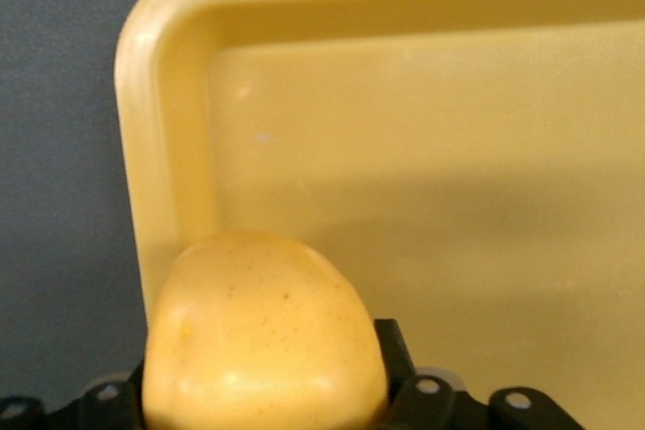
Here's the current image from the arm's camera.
From the wrist camera view, how far is the potato from the fingertips?

2.6 inches

